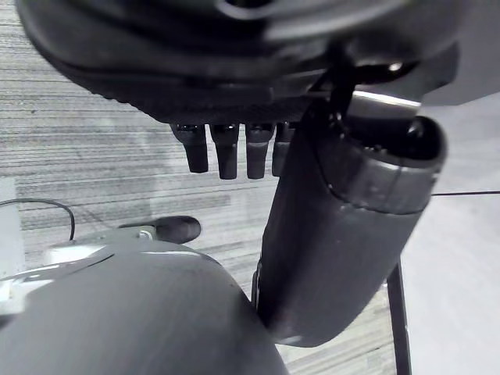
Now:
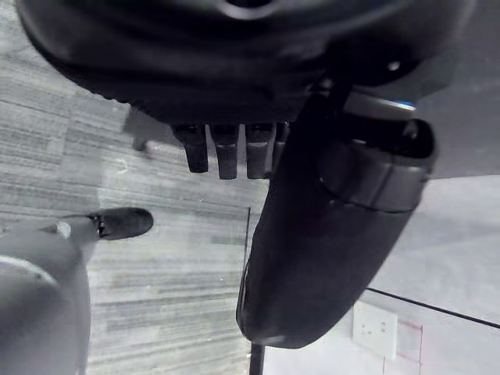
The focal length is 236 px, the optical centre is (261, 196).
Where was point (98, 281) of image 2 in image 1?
hidden
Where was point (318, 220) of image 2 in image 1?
on the gripper
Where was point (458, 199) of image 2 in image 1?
out of view
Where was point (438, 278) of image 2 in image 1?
out of view
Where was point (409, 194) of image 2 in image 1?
on the gripper
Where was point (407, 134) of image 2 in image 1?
on the gripper
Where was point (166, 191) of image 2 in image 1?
hidden
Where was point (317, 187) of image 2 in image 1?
on the gripper
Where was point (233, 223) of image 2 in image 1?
hidden
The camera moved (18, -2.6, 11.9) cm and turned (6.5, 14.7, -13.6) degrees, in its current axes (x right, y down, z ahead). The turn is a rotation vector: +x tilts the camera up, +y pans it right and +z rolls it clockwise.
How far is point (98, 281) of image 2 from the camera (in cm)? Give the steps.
In image 1: hidden, so can't triangulate
Estimated depth: about 53.9 cm
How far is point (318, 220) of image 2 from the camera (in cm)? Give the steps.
In image 1: it moves with the camera, so can't triangulate
Estimated depth: about 4.8 cm
